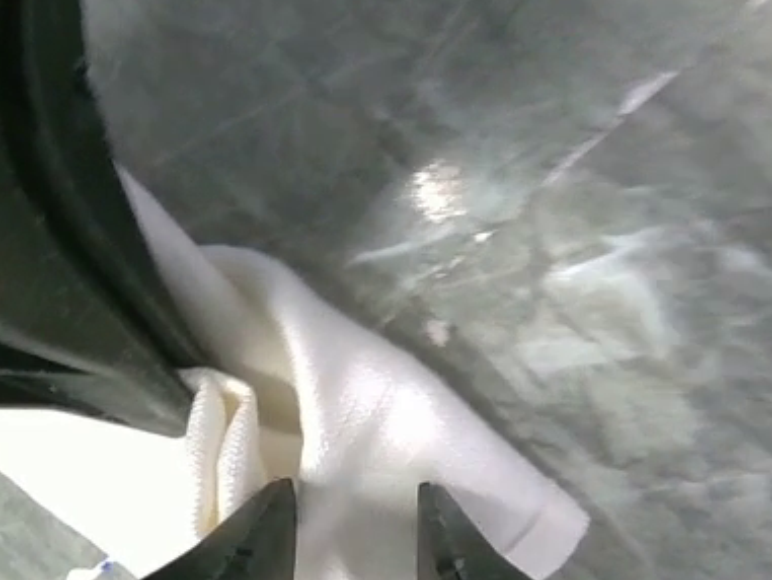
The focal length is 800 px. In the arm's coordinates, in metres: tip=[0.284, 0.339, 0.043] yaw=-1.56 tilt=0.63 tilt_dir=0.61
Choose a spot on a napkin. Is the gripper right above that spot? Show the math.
Napkin: pixel (365, 432)
Where the gripper would land: (372, 482)
Gap right in the image ≈ -0.002 m
Gap up in the image ≈ 0.010 m
Image right, in the arm's axes = (cos(yaw), sin(yaw)) = (cos(-1.56), sin(-1.56)) = (0.011, -1.000)
Image up, in the arm's axes = (-sin(yaw), cos(yaw)) = (1.000, 0.011)
Move = gap right × image right + gap up × image up = -0.002 × (0.011, -1.000) + 0.010 × (1.000, 0.011) = (0.010, 0.002) m
Target = tip + move = (0.284, 0.339) + (0.010, 0.002) = (0.294, 0.341) m
Length of the move = √(0.010² + 0.002²) = 0.010 m
Lined up (within 0.02 m)? 0.010 < 0.02, so yes
